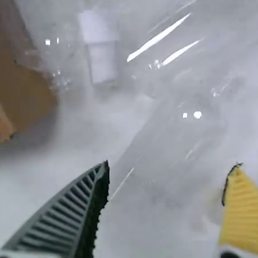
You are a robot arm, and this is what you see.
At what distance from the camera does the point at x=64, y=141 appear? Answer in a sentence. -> The point at x=64, y=141 is at a depth of 217 mm.
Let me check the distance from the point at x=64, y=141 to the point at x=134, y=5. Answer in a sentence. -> The segment joining the point at x=64, y=141 and the point at x=134, y=5 has a length of 119 mm.
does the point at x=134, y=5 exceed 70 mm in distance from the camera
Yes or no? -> yes
